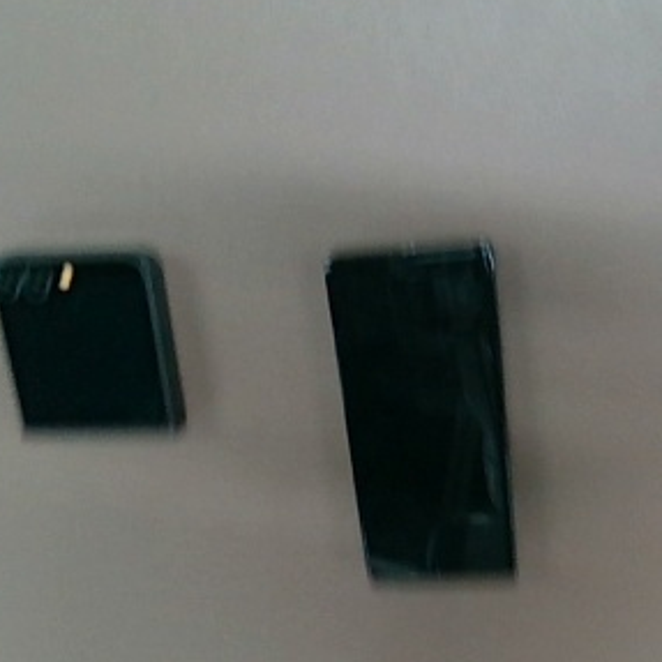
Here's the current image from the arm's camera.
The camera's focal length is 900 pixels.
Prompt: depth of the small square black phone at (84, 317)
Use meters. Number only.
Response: 0.386

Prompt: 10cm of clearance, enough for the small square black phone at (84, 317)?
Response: yes

